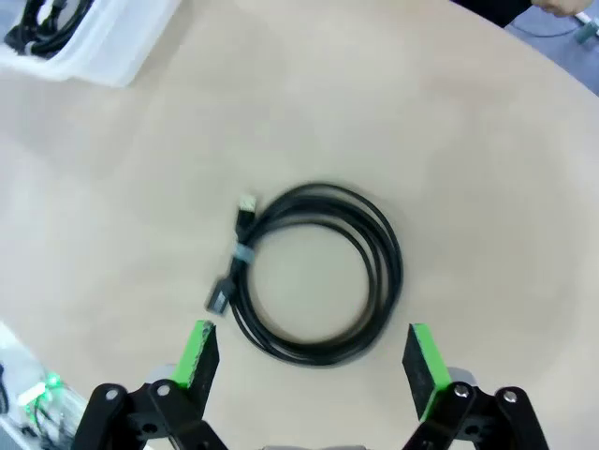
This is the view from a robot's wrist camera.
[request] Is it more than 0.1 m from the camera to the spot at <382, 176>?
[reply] Yep.
